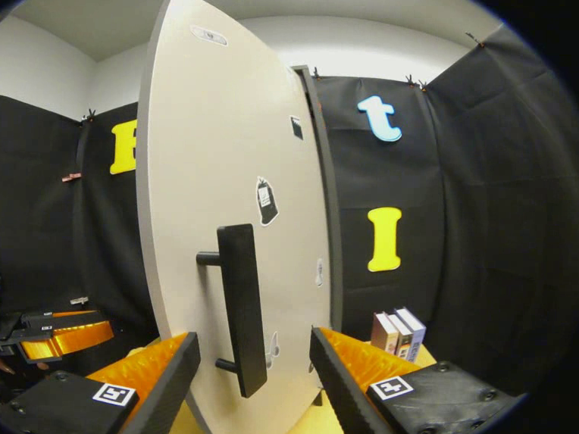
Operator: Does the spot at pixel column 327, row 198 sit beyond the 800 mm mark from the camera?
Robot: no
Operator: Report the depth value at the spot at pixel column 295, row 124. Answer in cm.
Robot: It's about 33.9 cm away.
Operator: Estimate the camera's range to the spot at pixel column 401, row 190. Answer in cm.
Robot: About 94.5 cm.
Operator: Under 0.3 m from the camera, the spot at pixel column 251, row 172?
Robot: yes
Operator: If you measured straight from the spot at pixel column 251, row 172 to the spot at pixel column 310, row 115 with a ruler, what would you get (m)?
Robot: It's about 0.278 m.
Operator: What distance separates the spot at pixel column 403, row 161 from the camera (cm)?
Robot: Its depth is about 94.9 cm.
